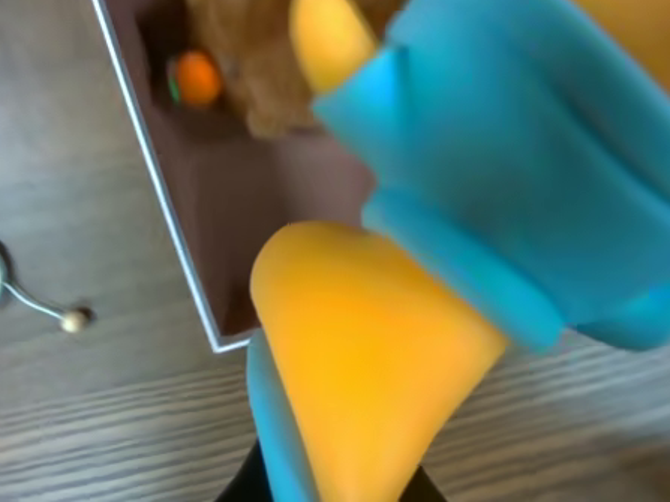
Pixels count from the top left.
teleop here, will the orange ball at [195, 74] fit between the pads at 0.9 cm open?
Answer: nope
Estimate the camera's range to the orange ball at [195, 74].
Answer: 20.8 cm
